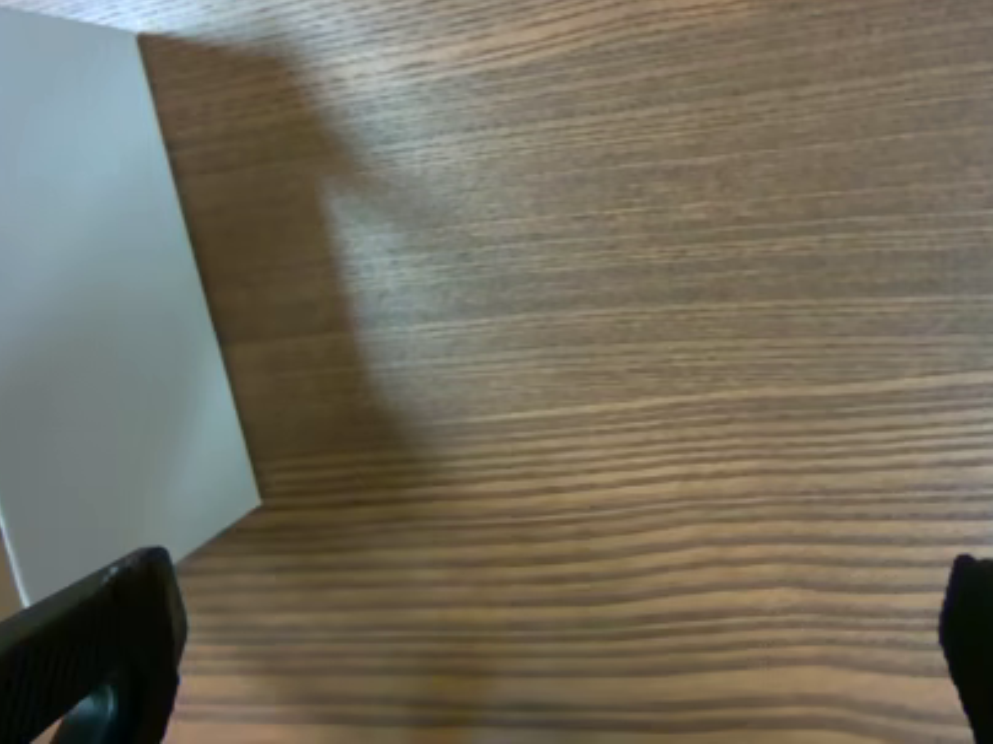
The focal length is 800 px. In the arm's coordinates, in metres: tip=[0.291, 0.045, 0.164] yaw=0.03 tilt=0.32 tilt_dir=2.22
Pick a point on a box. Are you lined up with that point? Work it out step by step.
Box: at (8, 96)
Spot straight below the gripper: (686, 317)
Error right in the image ≈ -0.196 m
Error up in the image ≈ 0.068 m
Image right, in the arm's axes = (cos(yaw), sin(yaw)) = (cos(0.03), sin(0.03)) = (1.000, 0.030)
Image up, in the arm's axes = (-sin(yaw), cos(yaw)) = (-0.030, 1.000)
Move = error right × image right + error up × image up = -0.196 × (1.000, 0.030) + 0.068 × (-0.030, 1.000) = (-0.198, 0.062) m
New position = tip + move = (0.291, 0.045) + (-0.198, 0.062) = (0.093, 0.107) m
Length of the move = √((-0.198)² + 0.062²) = 0.207 m
Lined up (within 0.02 m)? 0.207 ≥ 0.02, so no
